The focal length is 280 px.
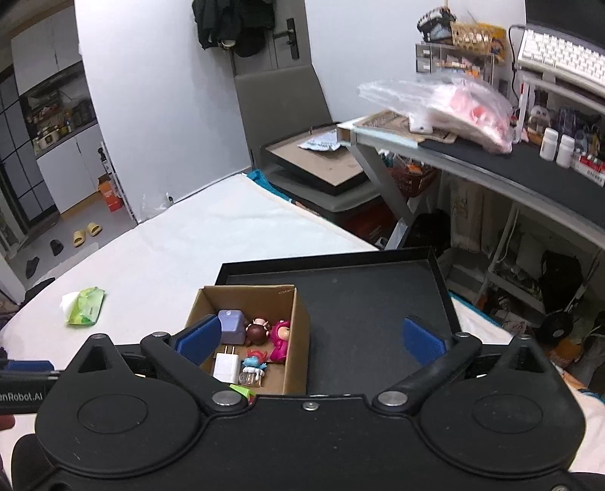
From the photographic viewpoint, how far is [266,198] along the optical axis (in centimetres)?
74.7

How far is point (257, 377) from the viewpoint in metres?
0.350

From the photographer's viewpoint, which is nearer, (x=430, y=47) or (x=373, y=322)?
(x=373, y=322)

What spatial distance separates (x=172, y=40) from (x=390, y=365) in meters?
1.772

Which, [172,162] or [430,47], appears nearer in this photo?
[430,47]

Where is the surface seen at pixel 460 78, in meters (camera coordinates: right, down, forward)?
(0.294, -0.335, 0.422)

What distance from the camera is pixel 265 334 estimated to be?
396 mm

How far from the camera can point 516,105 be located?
1.634ft

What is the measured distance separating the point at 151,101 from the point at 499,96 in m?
1.609

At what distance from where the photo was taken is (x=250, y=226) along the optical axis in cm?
66.0

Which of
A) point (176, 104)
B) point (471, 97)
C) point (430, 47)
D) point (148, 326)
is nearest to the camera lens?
point (471, 97)

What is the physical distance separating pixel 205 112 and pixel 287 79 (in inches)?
31.52

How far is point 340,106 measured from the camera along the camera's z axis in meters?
1.031

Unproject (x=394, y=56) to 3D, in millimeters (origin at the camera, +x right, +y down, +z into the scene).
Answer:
(271, -624, 727)

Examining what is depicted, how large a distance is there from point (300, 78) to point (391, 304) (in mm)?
938

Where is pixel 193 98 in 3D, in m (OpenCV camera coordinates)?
(-0.692, -0.893, 1.393)

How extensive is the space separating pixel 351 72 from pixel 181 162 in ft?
3.745

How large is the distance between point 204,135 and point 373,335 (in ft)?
5.250

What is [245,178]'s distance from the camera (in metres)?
0.850

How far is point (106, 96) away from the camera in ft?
3.439

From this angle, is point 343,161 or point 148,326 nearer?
point 148,326

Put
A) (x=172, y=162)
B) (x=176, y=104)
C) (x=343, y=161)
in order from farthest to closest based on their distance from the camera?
1. (x=172, y=162)
2. (x=176, y=104)
3. (x=343, y=161)

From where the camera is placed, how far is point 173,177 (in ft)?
5.056
